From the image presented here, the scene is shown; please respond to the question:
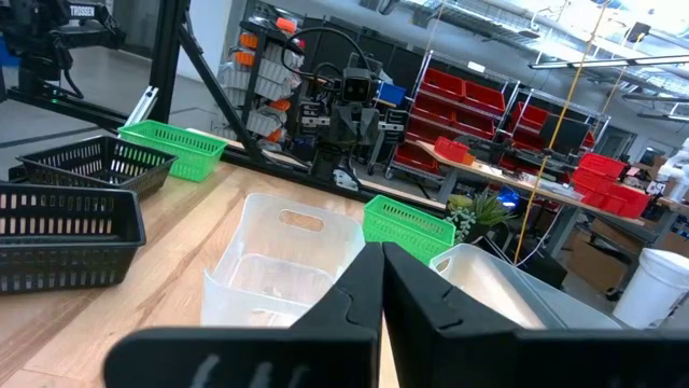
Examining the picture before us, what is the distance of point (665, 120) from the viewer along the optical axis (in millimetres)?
4196

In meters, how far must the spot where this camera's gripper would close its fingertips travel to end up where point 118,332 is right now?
0.26

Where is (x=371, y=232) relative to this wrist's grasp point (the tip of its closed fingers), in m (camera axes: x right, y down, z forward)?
(0.033, 0.040, 0.449)

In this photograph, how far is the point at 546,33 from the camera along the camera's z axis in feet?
13.75

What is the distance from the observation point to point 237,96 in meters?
2.57

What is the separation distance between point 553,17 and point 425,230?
4.42 meters

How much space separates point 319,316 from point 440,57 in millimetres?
4538

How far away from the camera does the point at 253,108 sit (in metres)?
2.64

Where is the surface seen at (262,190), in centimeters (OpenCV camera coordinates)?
(-15.1, -0.9, 63.6)

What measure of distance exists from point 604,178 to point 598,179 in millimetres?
40

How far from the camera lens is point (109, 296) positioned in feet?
0.98

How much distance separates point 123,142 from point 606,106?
534.5 cm

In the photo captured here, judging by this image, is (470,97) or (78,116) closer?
(78,116)

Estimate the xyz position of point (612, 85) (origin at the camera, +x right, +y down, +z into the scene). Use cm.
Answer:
(341.0, -139.9, 440.6)

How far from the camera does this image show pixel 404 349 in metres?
0.08

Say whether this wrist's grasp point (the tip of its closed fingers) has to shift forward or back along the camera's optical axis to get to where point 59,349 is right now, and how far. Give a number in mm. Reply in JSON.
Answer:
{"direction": "forward", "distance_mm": 134}

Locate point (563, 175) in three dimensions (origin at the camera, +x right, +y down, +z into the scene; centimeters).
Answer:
(215.6, -20.0, 341.4)

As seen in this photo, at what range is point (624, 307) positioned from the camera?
2.54 metres

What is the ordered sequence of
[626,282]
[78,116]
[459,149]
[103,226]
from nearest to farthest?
[103,226] → [78,116] → [459,149] → [626,282]

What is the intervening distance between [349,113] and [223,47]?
3864mm

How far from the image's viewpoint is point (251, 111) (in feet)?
8.59

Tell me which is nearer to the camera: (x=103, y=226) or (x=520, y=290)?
(x=103, y=226)

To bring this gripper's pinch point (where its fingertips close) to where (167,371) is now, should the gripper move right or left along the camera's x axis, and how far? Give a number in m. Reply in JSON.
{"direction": "left", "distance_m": 0.029}

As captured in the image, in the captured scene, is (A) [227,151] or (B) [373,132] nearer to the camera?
(B) [373,132]

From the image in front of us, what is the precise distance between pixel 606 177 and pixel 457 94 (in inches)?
78.74

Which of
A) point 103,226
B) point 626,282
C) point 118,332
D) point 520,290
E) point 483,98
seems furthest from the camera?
point 483,98

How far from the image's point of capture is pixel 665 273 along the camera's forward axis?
2.34 m
